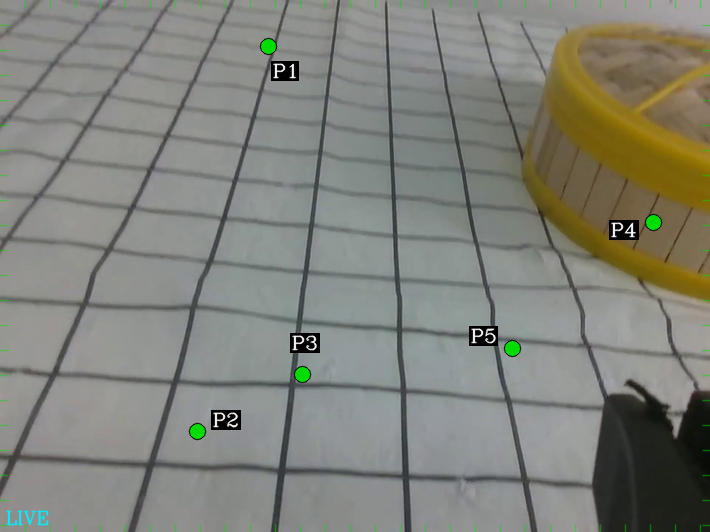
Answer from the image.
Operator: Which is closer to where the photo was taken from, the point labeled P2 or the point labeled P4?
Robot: In the depth comparison of the point labeled P2 and the point labeled P4, the closer one is the point labeled P2.
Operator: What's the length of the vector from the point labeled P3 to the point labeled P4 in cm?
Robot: The distance of the point labeled P3 from the point labeled P4 is about 21.0 cm.
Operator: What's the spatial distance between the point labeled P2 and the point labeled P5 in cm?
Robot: The direct distance between the point labeled P2 and the point labeled P5 works out to 15.0 cm.
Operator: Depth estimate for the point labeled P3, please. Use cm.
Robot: The point labeled P3 has a depth from the camera of 29.0 cm.
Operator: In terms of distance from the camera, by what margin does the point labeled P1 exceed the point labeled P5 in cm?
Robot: The difference in camera distance, the point labeled P1 minus the point labeled P5, is 24.2 cm.
